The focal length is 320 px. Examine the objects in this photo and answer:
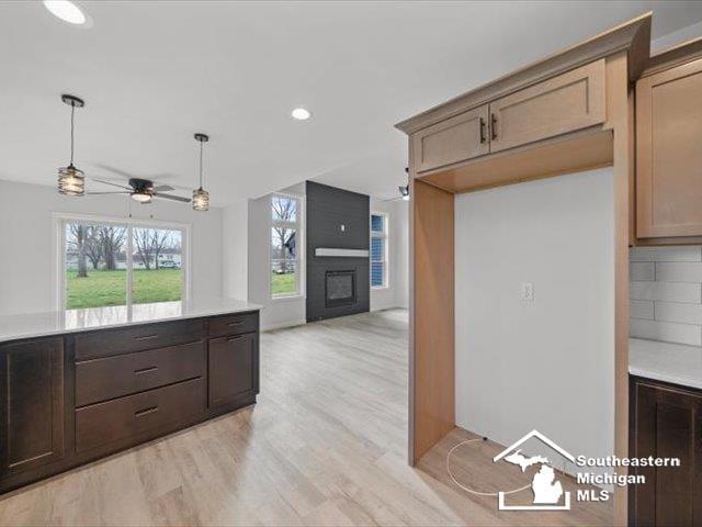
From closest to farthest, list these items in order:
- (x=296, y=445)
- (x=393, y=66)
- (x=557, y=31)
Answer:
1. (x=557, y=31)
2. (x=393, y=66)
3. (x=296, y=445)

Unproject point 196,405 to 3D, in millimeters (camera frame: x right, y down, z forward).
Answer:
(-1238, 1141, 2543)

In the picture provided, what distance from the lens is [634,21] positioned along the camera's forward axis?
1.19 metres

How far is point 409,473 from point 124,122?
3.51 m

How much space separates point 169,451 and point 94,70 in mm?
2569

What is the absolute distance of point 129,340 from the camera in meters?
2.21

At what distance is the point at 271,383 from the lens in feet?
11.4

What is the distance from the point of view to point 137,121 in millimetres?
2697

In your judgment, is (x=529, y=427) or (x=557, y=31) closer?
(x=557, y=31)

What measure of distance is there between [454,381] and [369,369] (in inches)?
61.5

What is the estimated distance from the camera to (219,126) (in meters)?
2.85

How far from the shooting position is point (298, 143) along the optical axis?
130 inches

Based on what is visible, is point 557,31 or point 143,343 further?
point 143,343

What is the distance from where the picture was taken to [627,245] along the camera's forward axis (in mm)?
1322

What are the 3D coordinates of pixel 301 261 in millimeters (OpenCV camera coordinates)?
(-1071, -35, 6789)

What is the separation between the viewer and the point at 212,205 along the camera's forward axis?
20.6ft

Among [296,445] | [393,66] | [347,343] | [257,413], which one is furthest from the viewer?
[347,343]

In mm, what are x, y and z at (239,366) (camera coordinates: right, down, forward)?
(-983, 905, 2793)

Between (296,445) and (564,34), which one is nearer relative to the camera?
(564,34)

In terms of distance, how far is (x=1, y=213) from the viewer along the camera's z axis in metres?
4.32

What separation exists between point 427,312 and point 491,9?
1.71 meters

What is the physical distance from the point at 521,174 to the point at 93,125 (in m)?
3.46

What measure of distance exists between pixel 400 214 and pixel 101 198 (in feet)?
21.9
